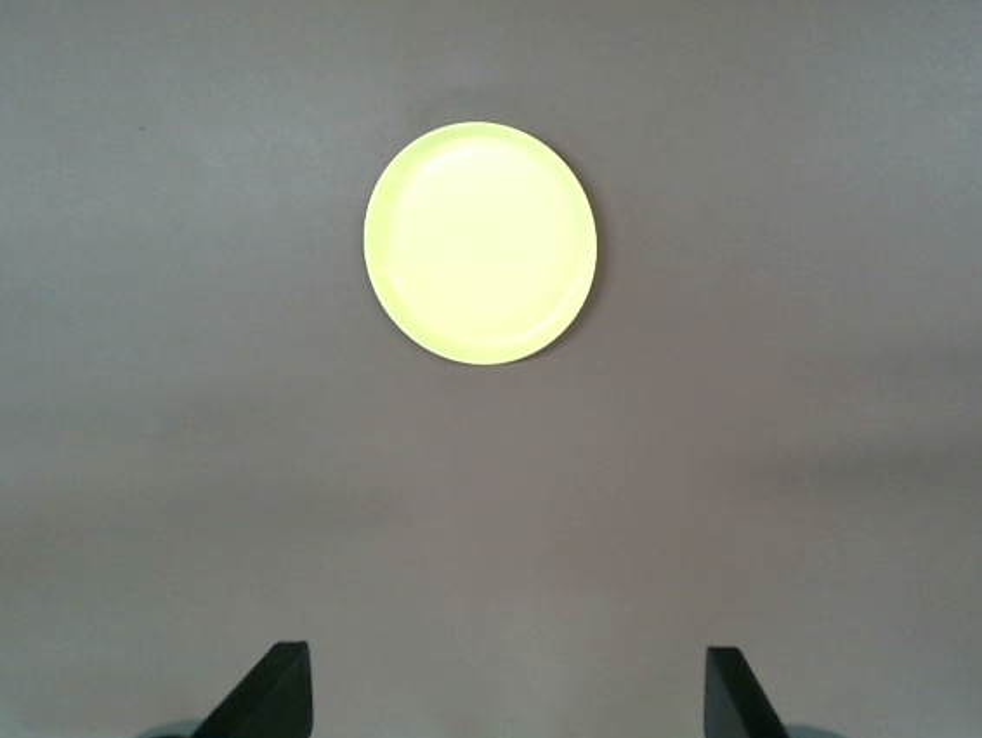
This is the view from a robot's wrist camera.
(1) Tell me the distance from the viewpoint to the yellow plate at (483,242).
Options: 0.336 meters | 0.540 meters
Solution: 0.540 meters
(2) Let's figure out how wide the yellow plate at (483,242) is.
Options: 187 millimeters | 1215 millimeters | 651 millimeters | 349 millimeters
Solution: 187 millimeters
